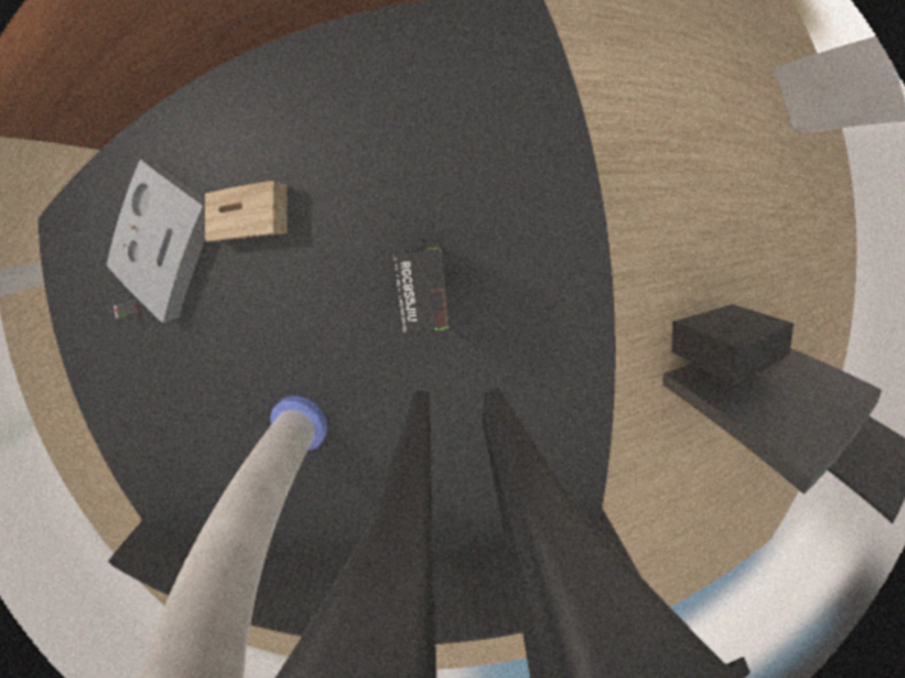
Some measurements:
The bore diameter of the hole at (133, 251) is 3.7cm.
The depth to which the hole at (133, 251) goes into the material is 1.3cm.
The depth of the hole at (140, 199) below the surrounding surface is 1.6cm.
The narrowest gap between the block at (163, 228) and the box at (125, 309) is 3.8cm.
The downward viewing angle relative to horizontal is 73°.
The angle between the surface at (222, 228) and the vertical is 89°.
